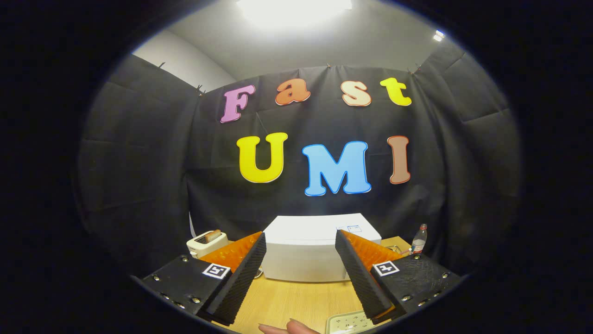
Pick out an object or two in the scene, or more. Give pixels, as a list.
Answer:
- wooden table [296, 297]

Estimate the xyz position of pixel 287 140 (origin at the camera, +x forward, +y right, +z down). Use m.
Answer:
(0.784, -0.069, -0.198)

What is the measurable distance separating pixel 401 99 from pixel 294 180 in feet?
2.918

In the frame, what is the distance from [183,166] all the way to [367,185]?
1.141 meters

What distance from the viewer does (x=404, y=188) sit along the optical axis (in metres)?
0.683

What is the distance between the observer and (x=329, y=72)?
78.2 centimetres

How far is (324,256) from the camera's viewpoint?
0.385 metres

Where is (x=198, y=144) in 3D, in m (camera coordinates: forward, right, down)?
(0.859, -0.698, -0.229)

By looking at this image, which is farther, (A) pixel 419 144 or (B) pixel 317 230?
(A) pixel 419 144

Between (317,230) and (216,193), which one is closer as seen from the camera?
(317,230)

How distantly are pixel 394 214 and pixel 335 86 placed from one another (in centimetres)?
91.7

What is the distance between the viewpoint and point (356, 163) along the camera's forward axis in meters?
0.720

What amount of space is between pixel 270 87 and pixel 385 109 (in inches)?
29.04

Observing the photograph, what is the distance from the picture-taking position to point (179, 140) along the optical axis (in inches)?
30.28

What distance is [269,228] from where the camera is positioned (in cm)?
51.4

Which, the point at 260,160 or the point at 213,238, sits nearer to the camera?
the point at 213,238

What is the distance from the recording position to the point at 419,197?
656mm

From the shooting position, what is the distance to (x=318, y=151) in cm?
75.2
